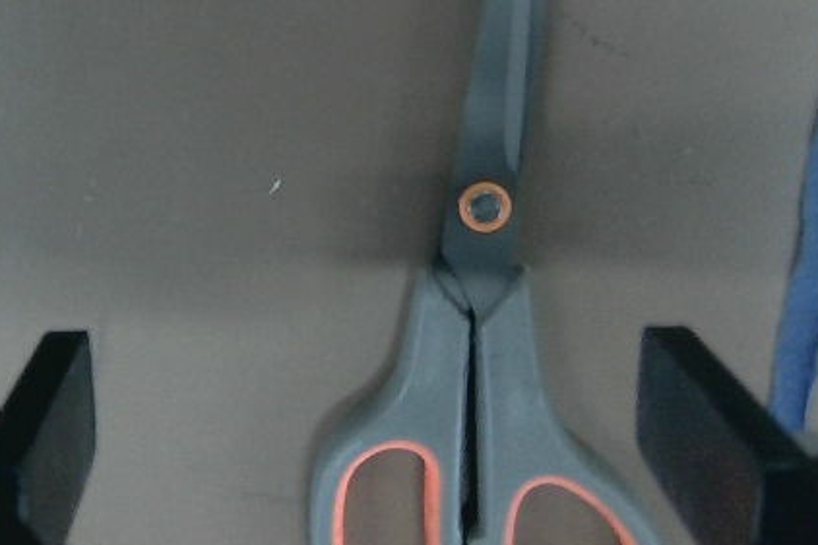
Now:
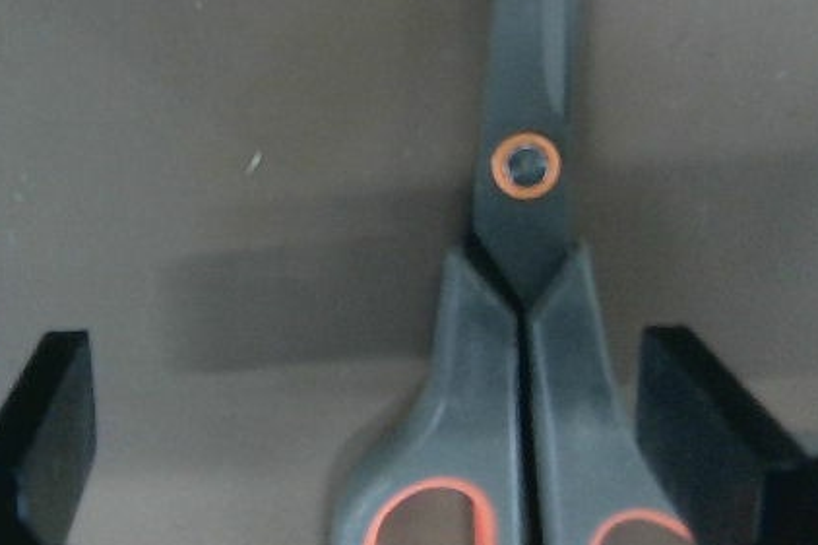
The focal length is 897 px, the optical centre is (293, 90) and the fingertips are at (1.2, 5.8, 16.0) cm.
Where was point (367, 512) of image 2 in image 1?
[341, 464]
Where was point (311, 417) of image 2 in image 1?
[301, 390]
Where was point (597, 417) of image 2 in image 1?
[526, 403]
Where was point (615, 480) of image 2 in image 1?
[536, 451]
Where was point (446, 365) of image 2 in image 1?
[411, 354]
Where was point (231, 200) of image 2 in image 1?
[253, 216]
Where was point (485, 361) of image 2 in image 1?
[442, 353]
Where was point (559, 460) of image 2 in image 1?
[494, 433]
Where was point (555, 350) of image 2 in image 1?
[497, 349]
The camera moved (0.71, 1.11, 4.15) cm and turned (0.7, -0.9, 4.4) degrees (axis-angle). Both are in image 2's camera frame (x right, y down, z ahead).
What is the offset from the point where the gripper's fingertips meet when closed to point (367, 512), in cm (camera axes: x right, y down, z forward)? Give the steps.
Match in image 1: (341, 464)
Lens distortion: small
Without the rotation = (341, 464) rotated by (-0.7, 0.9, -4.4) degrees = (385, 472)
Shift in y = 472 - 512 = -40 px
Pixels from centre = 472 - 90 = 382 px
Depth = (focal length × move down - pixels from centre × move ahead) / shift = (897 × 1.11 - 382 × 4.15) / (-40) = (995.67 - 1585.3) / (-40) = -589.63 / (-40) = 14.7 cm
Right of the camera = (x - centre x) × depth / focal length = (367 - 293) × 14.7 / 897 = 1.2 cm
Down from the camera = (y - centre y) × depth / focal length = (512 - 90) × 14.7 / 897 = 6.9 cm
From the fingertips = (right, down, depth) - fingertips = (1.2, 6.9, 14.7) - (1.2, 5.8, 16.0) = (0.0, 1.1, -1.3) cm
Is that point where the fingertips would close? maybe
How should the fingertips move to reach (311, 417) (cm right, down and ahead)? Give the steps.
Match in image 1: (301, 390)
Lens distortion: small
Without the rotation = (301, 390) rotated by (-0.7, 0.9, -4.4) degrees = (339, 400)
Shift in x = 339 - 311 = 28 px
Pixels from centre = 339 - 293 = 46 px
Depth = (focal length × move right - pixels from centre × move ahead) / shift = (897 × 0.71 - 46 × 4.15) / 28 = (636.87 - 190.9) / 28 = 445.97 / 28 = 15.9 cm
Right of the camera = (x - centre x) × depth / focal length = (311 - 293) × 15.9 / 897 = 0.3 cm
Down from the camera = (y - centre y) × depth / focal length = (417 - 90) × 15.9 / 897 = 5.8 cm
From the fingertips = (right, down, depth) - fingertips = (0.3, 5.8, 15.9) - (1.2, 5.8, 16.0) = (-0.9, 0.0, -0.1) cm
Is that point where the fingertips would close? yes
